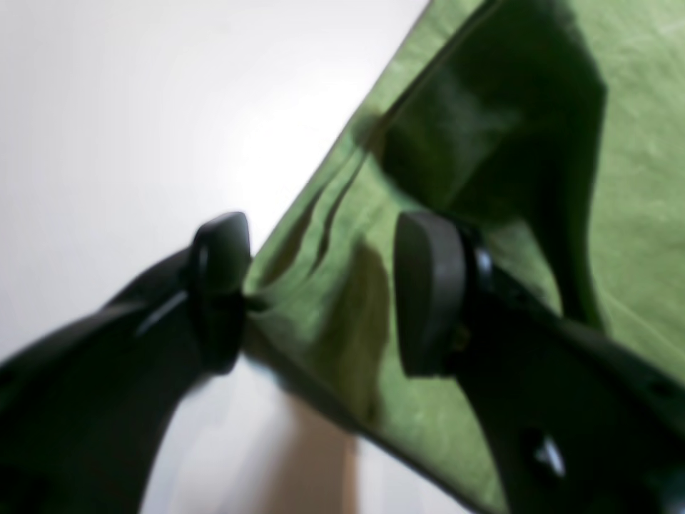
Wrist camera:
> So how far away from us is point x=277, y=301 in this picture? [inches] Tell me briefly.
In this image, the depth of point x=277, y=301 is roughly 4 in.
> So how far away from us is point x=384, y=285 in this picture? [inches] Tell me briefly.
In this image, the depth of point x=384, y=285 is roughly 5 in.
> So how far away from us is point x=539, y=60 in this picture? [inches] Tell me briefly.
In this image, the depth of point x=539, y=60 is roughly 4 in.
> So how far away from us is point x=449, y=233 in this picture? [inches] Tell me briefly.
In this image, the depth of point x=449, y=233 is roughly 3 in.
